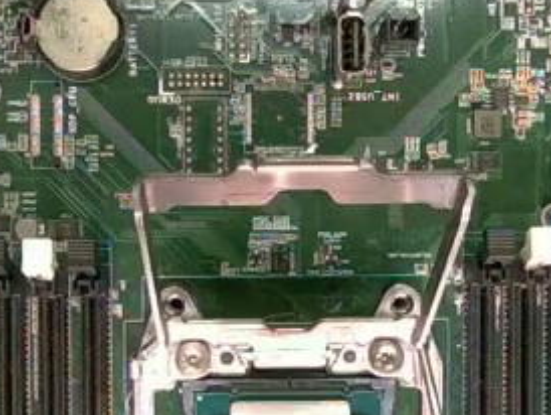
**Please report the distance between the lens and the spot at pixel (316,85). Report lengths in cm. Roughly is fine. Return JSON.**
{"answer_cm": 20}

**Range to the spot at pixel (218,327), in cm? Roughly is fine. Return JSON.**
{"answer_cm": 19}

**Distance, the spot at pixel (107,135) to the spot at pixel (218,327), in cm? Roughly is fine. Return JSON.**
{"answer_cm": 5}

**Where along the depth axis is the spot at pixel (431,47), counting from the camera, in cm? Roughly is fine. Return JSON.**
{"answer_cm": 20}

**How far does the spot at pixel (107,135) lie from the point of view of this shot, in cm? Roughly is fine. Return JSON.**
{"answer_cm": 20}

